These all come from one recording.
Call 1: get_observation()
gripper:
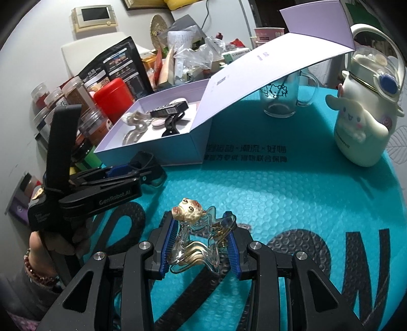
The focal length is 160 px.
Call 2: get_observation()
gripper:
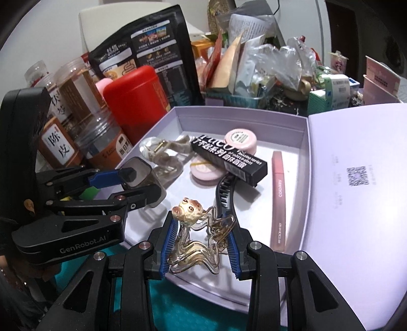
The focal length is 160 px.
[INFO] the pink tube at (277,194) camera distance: 15.9 centimetres
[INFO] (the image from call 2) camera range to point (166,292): 13.0 centimetres
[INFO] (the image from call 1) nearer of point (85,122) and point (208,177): point (208,177)
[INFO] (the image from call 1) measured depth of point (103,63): 33.8 centimetres
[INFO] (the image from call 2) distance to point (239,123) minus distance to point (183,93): -7.6 centimetres
